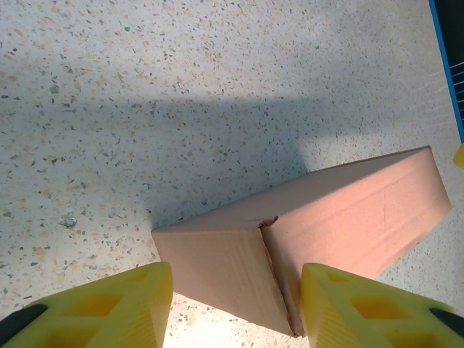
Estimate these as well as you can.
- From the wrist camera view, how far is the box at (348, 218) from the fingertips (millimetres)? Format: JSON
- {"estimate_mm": 54}
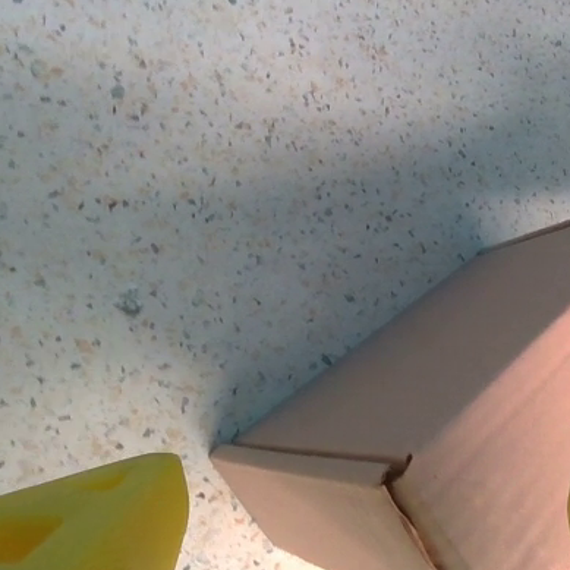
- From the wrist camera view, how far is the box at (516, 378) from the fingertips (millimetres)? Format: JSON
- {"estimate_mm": 50}
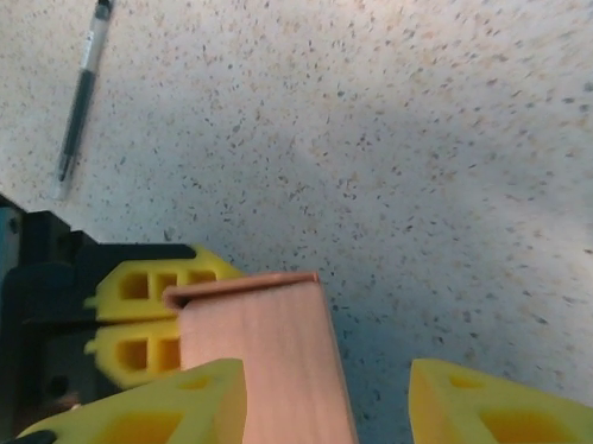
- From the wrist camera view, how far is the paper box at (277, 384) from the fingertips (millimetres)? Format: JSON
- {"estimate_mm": 28}
